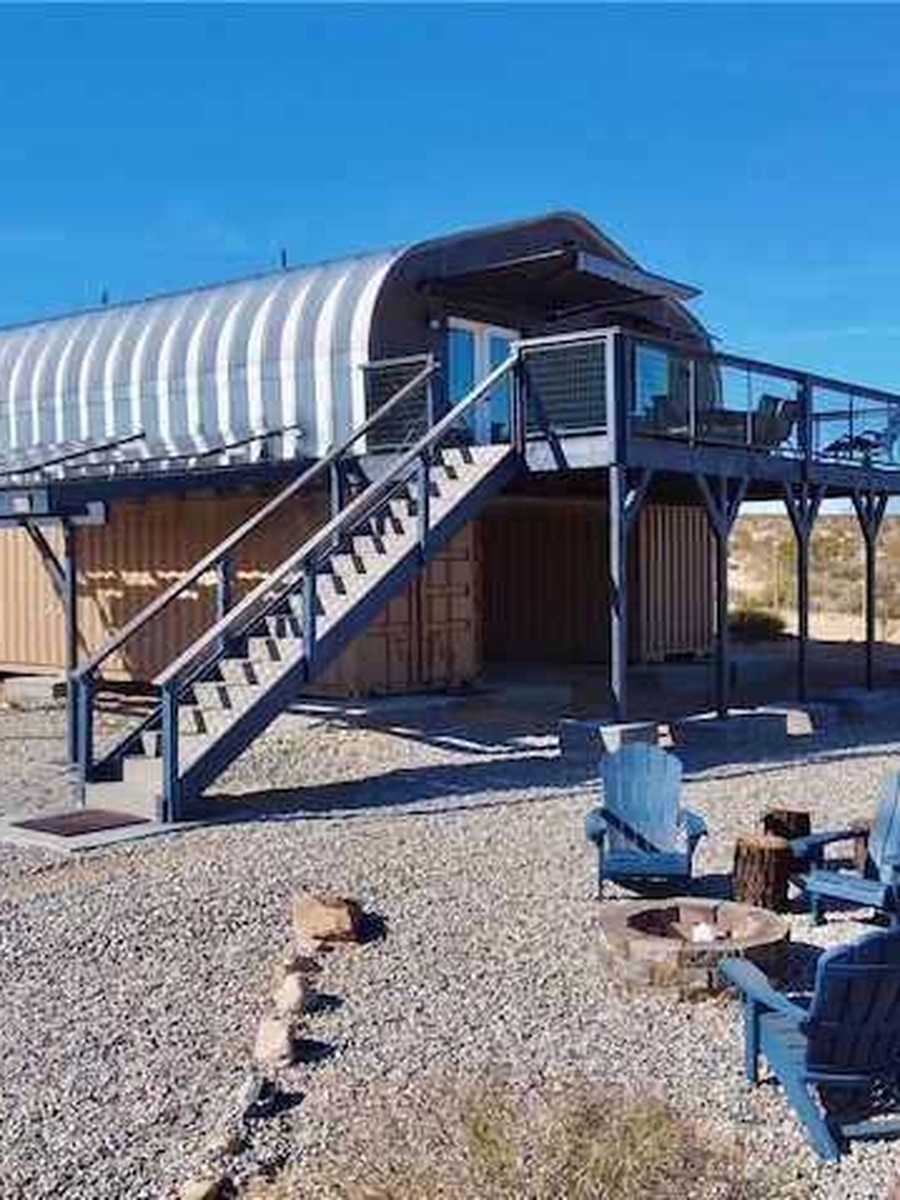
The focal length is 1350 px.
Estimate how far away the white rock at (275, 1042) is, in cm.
538.7
